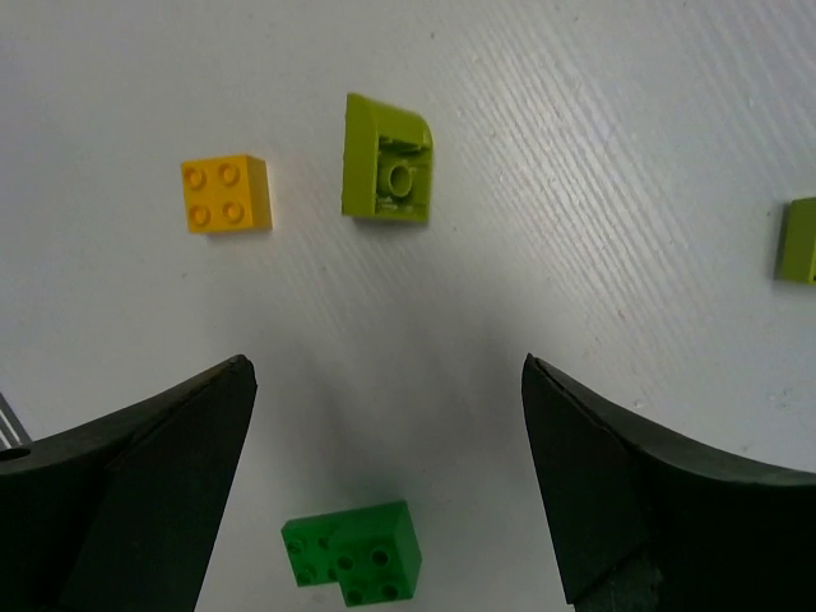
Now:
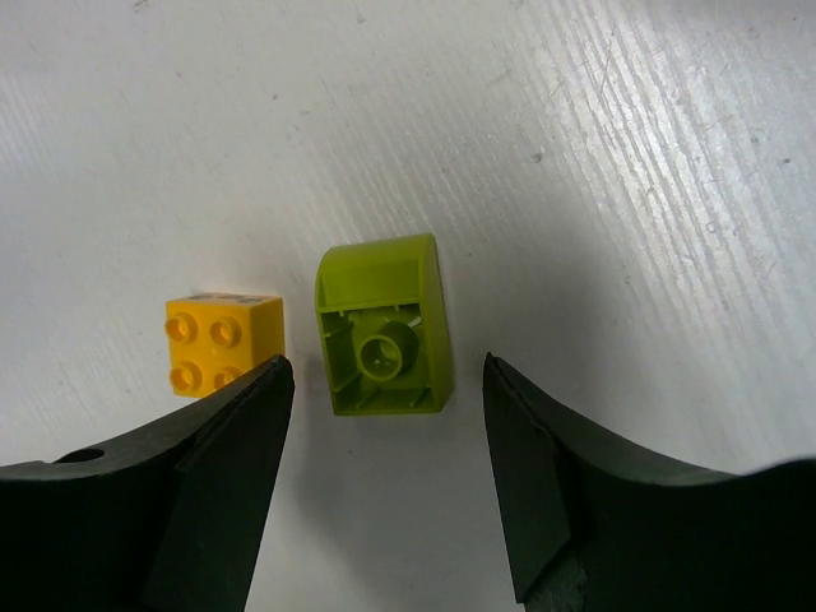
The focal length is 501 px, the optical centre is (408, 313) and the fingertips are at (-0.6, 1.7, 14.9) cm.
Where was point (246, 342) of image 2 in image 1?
[244, 181]
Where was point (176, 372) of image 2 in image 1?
[191, 212]
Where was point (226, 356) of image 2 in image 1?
[228, 194]
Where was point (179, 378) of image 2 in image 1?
[193, 217]
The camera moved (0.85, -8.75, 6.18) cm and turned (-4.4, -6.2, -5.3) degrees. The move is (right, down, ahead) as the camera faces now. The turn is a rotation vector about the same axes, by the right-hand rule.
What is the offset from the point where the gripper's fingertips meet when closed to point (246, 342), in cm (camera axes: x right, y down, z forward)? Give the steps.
In image 1: (244, 181)
Lens distortion: small
Without the rotation = (244, 181) rotated by (4.4, 6.2, 5.3) degrees = (313, 131)
Parallax in y = 131 - 342 = -211 px
Pixels from centre = 131 - 313 = -182 px
Depth = (focal length × move down - pixels from centre × move ahead) / parallax = (501 × (-8.75) - (-182) × 6.18) / (-211) = (-4383.75 - (-1124.76)) / (-211) = -3258.99 / (-211) = 15.4 cm
Right of the camera = (x - centre x) × depth / focal length = (246 - 408) × 15.4 / 501 = -5.0 cm
Down from the camera = (y - centre y) × depth / focal length = (342 - 313) × 15.4 / 501 = 0.9 cm
Offset = (right, down, depth) - fingertips = (-5.0, 0.9, 15.4) - (-0.6, 1.7, 14.9) = (-4.4, -0.8, 0.5) cm
Between the fingers? maybe
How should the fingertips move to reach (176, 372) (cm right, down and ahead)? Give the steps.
In image 1: (191, 212)
Lens distortion: small
Without the rotation = (191, 212) rotated by (4.4, 6.2, 5.3) degrees = (261, 159)
Parallax in y = 159 - 372 = -213 px
Pixels from centre = 159 - 313 = -154 px
Depth = (focal length × move down - pixels from centre × move ahead) / parallax = (501 × (-8.75) - (-154) × 6.18) / (-213) = (-4383.75 - (-951.72)) / (-213) = -3432.03 / (-213) = 16.1 cm
Right of the camera = (x - centre x) × depth / focal length = (176 - 408) × 16.1 / 501 = -7.5 cm
Down from the camera = (y - centre y) × depth / focal length = (372 - 313) × 16.1 / 501 = 1.9 cm
Offset = (right, down, depth) - fingertips = (-7.5, 1.9, 16.1) - (-0.6, 1.7, 14.9) = (-6.9, 0.2, 1.2) cm
Between the fingers? no
